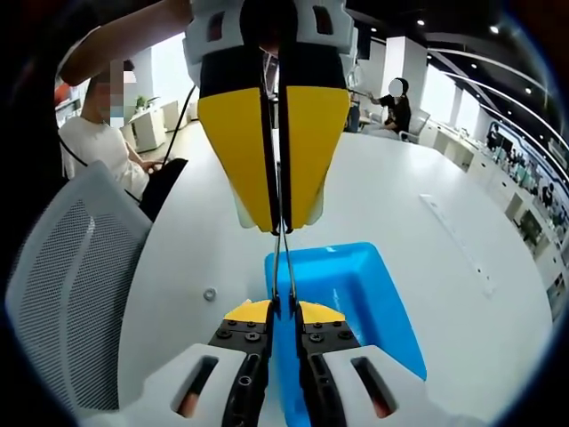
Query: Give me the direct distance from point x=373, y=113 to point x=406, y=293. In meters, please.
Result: Looks like 3.353 meters.
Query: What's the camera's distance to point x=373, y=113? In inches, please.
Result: Maybe 103.4 inches.
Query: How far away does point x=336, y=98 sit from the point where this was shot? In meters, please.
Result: Close to 0.049 meters.
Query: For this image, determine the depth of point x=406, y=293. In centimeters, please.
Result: About 20.0 centimeters from the camera.
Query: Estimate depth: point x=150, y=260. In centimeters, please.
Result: It's 21.7 centimeters away.
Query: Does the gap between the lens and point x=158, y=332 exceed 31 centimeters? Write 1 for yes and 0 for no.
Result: 0
